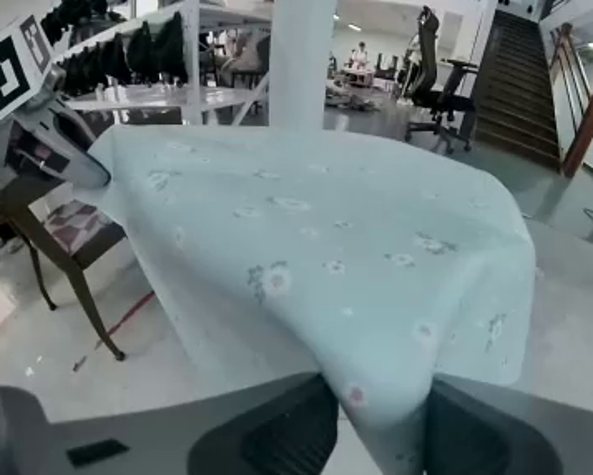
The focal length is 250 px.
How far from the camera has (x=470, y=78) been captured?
76.81 inches

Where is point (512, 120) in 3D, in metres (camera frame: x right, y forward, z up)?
(2.530, 2.191, 1.547)

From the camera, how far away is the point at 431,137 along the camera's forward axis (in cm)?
208.0

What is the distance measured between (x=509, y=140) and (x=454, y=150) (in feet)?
3.863

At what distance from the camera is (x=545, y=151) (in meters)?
1.927

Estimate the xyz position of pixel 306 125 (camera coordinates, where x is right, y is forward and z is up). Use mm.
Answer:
(33, 1373, 625)

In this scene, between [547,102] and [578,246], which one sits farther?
[547,102]

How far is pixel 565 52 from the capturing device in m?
1.910

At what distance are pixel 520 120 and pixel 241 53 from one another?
10.691 ft

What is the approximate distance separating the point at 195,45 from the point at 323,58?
2.148ft

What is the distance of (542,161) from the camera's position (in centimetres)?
192.5

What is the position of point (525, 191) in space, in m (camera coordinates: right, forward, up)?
(1.528, 1.237, 0.350)

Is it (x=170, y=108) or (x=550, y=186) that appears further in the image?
(x=550, y=186)

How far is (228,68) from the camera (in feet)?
7.555

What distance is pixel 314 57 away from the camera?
1.163 metres

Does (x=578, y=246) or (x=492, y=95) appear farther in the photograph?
(x=492, y=95)

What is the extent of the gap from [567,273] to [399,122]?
7.463ft

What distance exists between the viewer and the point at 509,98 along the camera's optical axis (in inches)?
91.16

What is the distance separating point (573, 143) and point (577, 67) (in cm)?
144.4

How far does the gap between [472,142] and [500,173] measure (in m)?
0.923

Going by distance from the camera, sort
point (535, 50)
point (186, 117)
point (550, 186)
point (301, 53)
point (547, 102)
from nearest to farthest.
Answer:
1. point (186, 117)
2. point (301, 53)
3. point (550, 186)
4. point (547, 102)
5. point (535, 50)

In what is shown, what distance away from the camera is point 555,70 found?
2183 mm

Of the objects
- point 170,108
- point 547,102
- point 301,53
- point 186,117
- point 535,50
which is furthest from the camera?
point 535,50
